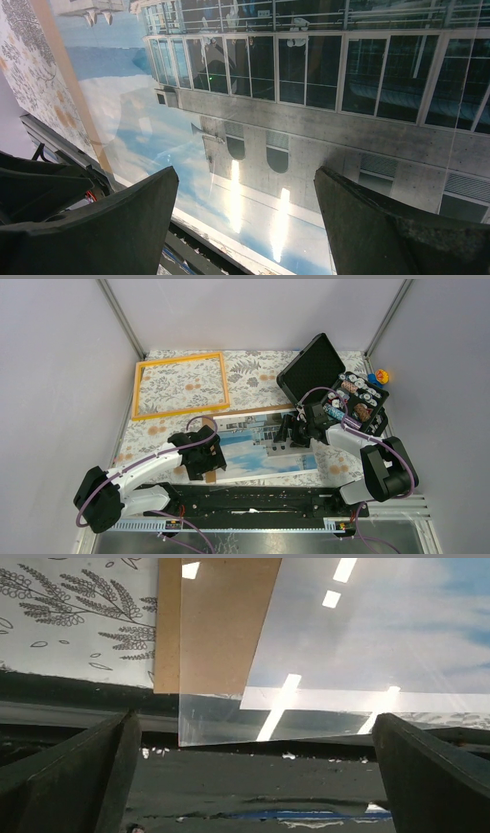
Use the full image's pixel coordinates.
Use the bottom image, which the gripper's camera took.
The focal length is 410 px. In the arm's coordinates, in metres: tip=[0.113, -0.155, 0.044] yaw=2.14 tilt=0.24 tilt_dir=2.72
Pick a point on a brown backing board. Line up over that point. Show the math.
Brown backing board: at (226, 560)
Going straight down, the gripper lands at: (241, 656)
Gap right in the picture ≈ -0.003 m
Gap up in the picture ≈ 0.045 m
Picture right, in the arm's axes = (cos(yaw), sin(yaw)) = (cos(2.14), sin(2.14)) = (-0.539, 0.842)
Picture up, in the arm's axes = (-sin(yaw), cos(yaw)) = (-0.842, -0.539)
Move = gap right × picture right + gap up × picture up = -0.003 × (-0.539, 0.842) + 0.045 × (-0.842, -0.539) = (-0.036, -0.027) m
New position = tip + move = (0.113, -0.155) + (-0.036, -0.027) = (0.077, -0.182) m
Distance to move = √((-0.036)² + (-0.027)²) = 0.045 m
Lined up to begin with (within 0.02 m)? 0.045 ≥ 0.02, so no
